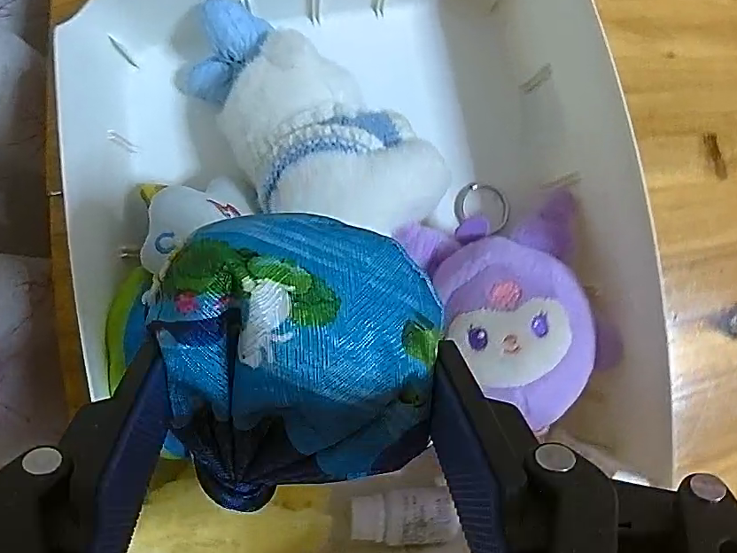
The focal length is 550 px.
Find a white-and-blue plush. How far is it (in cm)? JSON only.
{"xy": [314, 151], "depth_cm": 22.4}
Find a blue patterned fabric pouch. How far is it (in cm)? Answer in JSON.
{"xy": [298, 331], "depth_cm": 9.7}
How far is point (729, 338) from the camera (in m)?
0.260
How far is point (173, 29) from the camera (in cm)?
24.1
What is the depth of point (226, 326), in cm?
10.0
